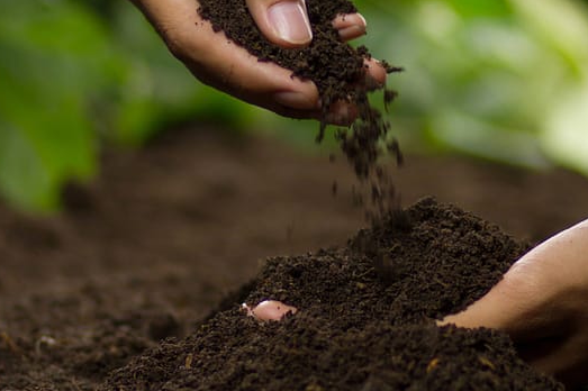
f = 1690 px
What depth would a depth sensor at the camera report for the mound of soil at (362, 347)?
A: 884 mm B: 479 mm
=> A
